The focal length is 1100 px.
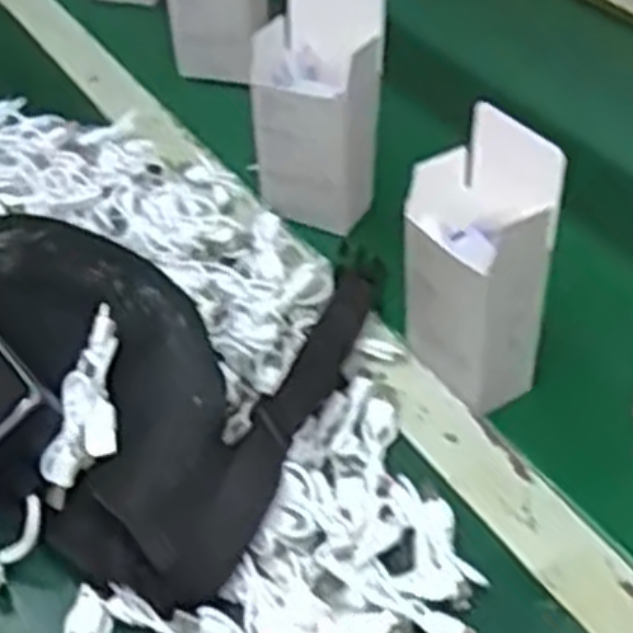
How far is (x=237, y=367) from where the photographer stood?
1.927ft

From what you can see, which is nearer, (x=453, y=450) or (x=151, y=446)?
(x=151, y=446)

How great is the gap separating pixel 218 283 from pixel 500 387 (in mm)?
175

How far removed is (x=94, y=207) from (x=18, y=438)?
195 mm

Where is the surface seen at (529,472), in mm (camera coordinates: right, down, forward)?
(106, 77, 553)

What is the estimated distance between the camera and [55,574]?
50.3 cm

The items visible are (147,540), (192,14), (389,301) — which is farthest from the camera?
(192,14)

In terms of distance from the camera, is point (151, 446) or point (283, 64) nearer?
point (151, 446)

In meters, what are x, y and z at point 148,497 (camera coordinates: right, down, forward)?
(-0.074, 0.080, 0.491)

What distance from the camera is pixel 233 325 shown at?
2.003ft

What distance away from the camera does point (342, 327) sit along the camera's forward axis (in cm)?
58.0

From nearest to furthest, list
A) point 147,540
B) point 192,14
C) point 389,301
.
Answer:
point 147,540
point 389,301
point 192,14

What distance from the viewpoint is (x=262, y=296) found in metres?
0.64

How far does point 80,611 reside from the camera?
0.49m

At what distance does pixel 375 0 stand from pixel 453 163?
13.9 cm

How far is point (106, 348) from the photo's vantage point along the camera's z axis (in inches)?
21.34

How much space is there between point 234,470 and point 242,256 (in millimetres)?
209

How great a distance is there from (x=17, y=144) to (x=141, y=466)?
1.043 ft

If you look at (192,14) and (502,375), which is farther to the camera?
(192,14)

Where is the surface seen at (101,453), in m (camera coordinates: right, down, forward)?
(-0.100, 0.064, 0.518)

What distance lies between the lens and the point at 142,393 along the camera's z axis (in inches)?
20.51

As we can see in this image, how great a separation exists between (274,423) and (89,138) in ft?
1.02

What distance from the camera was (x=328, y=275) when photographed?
64.5cm
